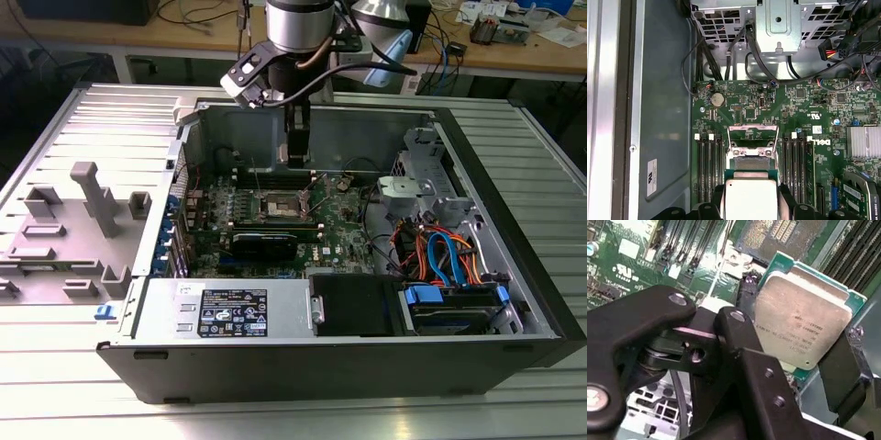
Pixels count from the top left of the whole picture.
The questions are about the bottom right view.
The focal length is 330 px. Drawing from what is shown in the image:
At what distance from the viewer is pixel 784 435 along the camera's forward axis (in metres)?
0.068

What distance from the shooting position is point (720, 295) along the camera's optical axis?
0.273 metres

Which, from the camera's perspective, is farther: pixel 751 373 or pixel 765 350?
pixel 765 350

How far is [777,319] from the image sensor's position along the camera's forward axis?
0.478 feet

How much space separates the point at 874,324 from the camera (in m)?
0.245

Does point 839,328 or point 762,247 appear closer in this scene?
point 839,328

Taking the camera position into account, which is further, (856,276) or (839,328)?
(856,276)

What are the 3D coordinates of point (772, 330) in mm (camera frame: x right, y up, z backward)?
(18, 0, -149)

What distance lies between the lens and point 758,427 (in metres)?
0.071

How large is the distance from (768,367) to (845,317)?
70 millimetres

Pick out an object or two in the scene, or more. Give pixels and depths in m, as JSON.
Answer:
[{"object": "cpu", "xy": [799, 323], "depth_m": 0.146}]

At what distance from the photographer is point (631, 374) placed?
0.339ft

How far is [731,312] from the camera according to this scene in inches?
4.56

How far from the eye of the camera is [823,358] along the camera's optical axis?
156 mm

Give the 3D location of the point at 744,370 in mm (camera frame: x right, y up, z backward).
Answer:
(3, -11, -85)

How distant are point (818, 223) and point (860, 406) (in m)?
0.157

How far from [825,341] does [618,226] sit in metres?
0.179

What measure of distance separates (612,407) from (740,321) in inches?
2.24
